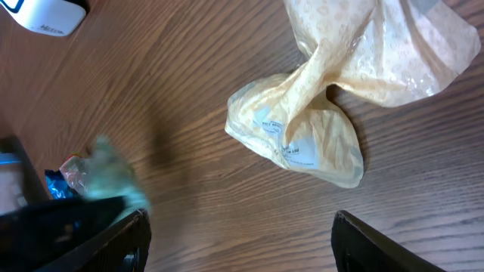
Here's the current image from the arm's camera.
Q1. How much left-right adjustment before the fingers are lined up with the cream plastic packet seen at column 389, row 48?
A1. It's 0.095 meters right.

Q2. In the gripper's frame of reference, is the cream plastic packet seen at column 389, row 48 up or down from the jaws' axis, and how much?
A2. You'd move 0.057 meters up.

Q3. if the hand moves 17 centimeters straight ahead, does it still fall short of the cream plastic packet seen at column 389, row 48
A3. no

